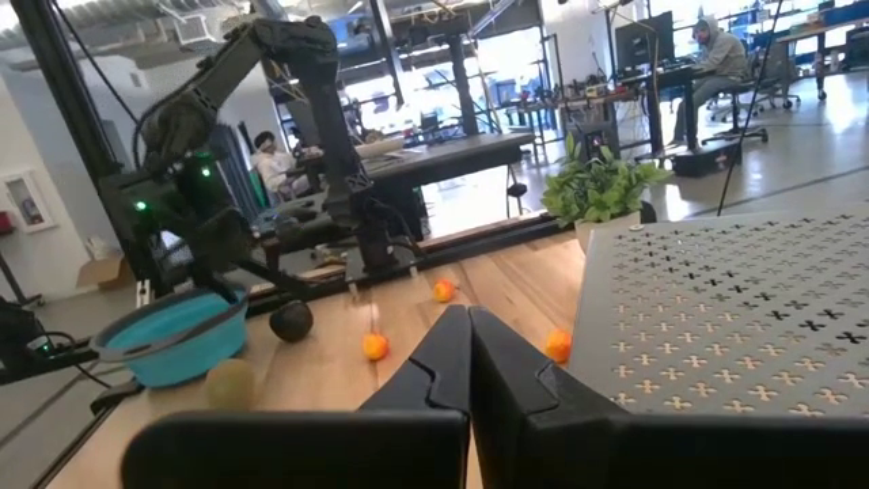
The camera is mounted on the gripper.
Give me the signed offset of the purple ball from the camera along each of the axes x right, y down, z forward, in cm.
(-19.4, 10.2, 60.4)
